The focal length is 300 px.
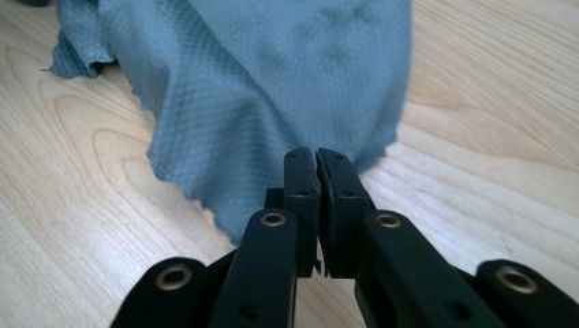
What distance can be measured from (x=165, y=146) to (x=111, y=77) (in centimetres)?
8.7

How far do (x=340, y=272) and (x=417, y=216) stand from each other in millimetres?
64

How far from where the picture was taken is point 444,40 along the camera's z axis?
0.161 m

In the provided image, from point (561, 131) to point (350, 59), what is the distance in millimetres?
109

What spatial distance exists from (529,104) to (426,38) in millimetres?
61

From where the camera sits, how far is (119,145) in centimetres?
13.7

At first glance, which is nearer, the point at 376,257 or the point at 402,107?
the point at 376,257

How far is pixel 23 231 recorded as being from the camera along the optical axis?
12.3 centimetres

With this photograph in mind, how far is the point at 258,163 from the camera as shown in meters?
0.100

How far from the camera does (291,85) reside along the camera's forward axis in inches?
4.97

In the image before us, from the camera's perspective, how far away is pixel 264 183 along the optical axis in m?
0.101

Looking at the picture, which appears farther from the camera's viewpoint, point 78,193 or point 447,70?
point 447,70

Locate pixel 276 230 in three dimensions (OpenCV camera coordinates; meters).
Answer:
(-0.003, 0.015, 0.067)

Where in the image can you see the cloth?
(272,82)

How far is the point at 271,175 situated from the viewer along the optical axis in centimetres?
10.1

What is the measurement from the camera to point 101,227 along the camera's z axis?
123 millimetres

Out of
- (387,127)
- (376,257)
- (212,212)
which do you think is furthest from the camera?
(387,127)

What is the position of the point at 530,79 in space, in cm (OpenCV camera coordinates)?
(12.5, -4.3, 15.2)
